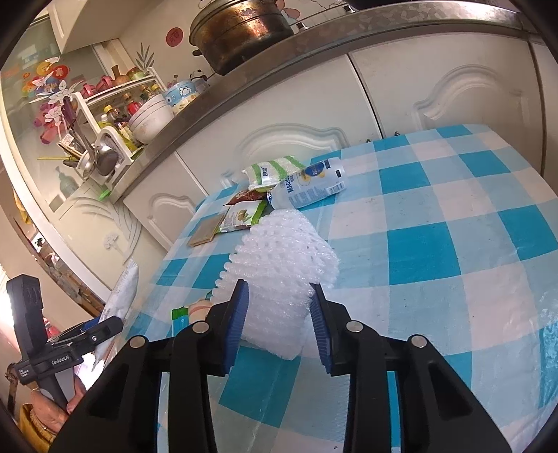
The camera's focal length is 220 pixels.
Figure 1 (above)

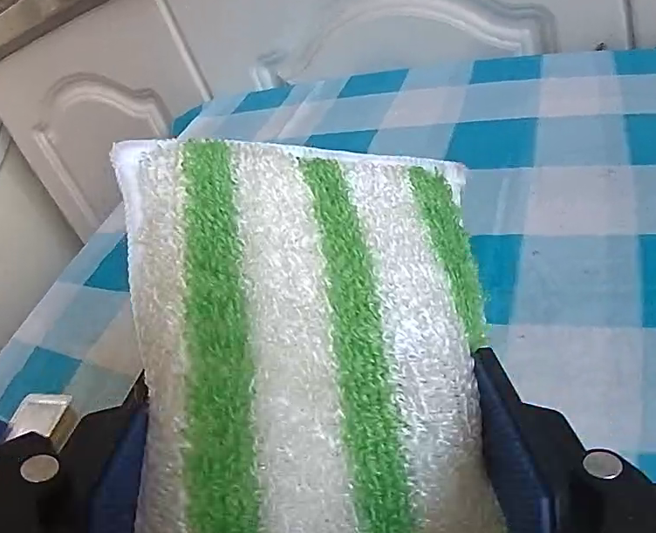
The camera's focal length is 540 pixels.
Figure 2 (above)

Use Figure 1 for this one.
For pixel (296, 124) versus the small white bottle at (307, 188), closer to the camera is the small white bottle at (307, 188).
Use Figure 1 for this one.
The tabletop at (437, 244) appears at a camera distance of 136 mm.
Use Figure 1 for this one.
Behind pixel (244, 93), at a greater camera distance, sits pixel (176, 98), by 198 mm.
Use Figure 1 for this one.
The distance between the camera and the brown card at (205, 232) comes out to 335 mm.
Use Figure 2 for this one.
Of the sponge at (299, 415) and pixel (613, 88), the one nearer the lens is the sponge at (299, 415).
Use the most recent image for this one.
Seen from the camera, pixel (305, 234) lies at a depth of 113 mm.
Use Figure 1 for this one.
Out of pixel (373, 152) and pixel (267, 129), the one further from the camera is pixel (267, 129).
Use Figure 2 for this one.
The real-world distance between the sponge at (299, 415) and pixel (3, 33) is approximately 668 mm.
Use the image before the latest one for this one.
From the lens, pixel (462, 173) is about 169 mm away.
